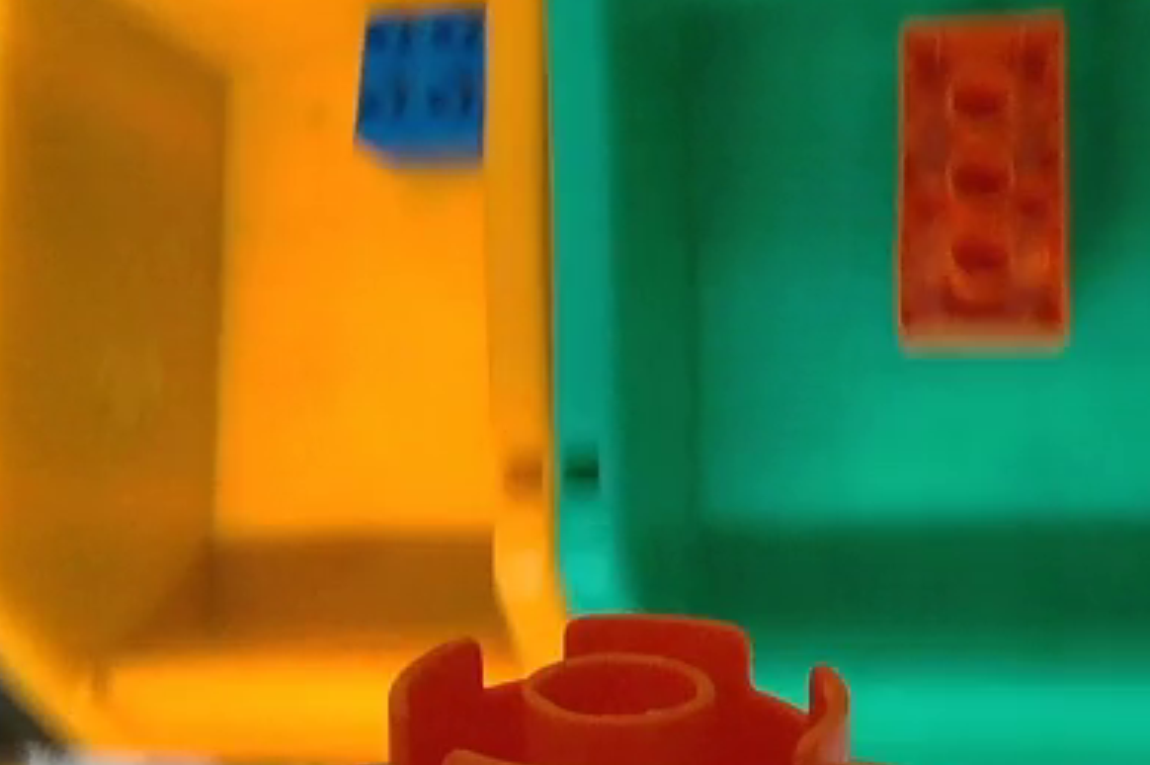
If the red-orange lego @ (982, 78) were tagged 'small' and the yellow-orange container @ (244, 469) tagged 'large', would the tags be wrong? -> no
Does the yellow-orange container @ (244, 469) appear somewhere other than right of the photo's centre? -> yes
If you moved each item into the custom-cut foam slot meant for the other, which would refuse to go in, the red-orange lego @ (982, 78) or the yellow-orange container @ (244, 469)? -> the yellow-orange container
